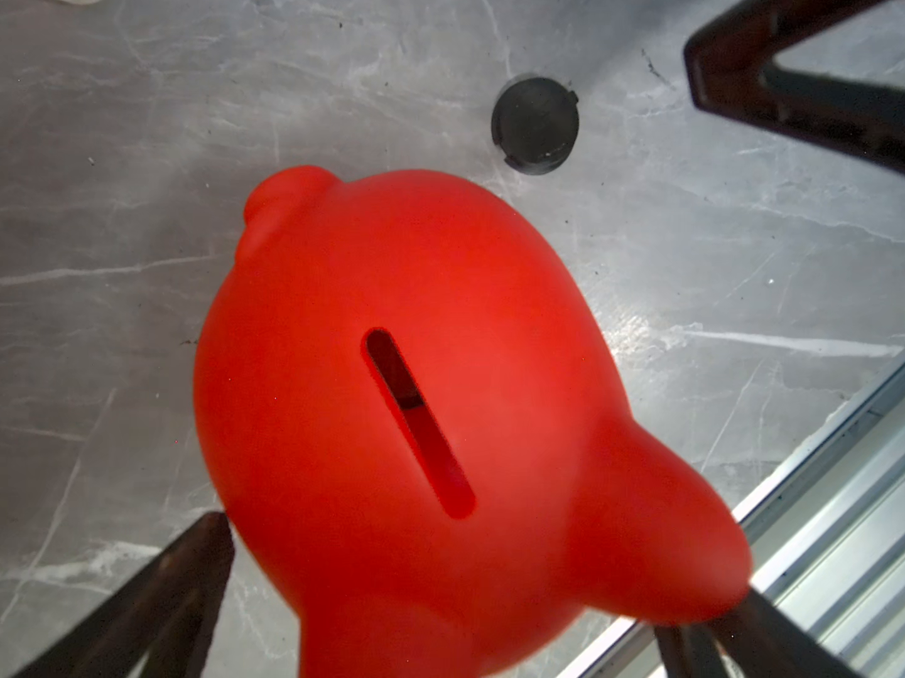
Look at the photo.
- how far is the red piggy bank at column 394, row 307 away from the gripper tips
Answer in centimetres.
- 5.5cm
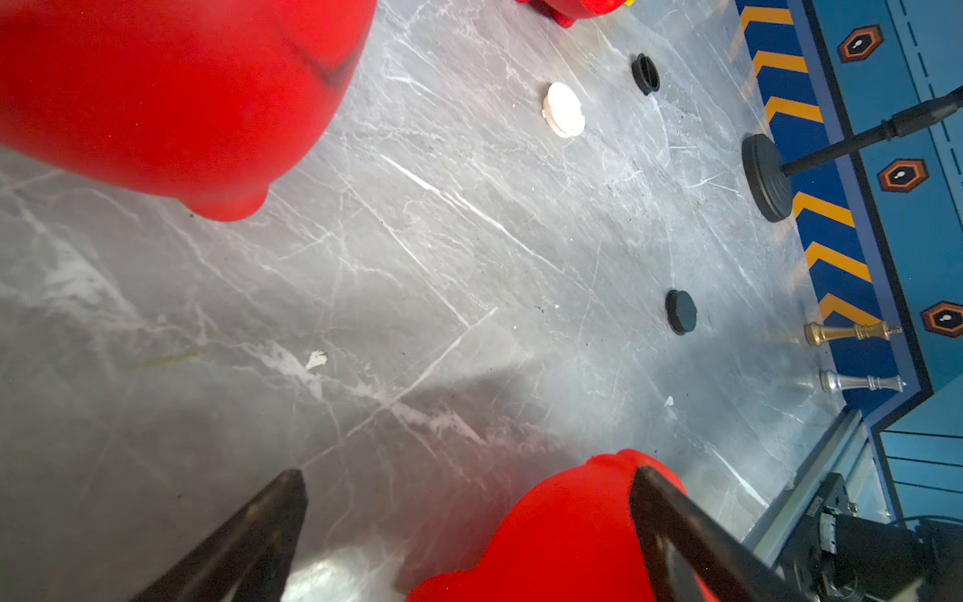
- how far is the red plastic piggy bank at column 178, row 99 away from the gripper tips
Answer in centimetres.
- 10.5cm
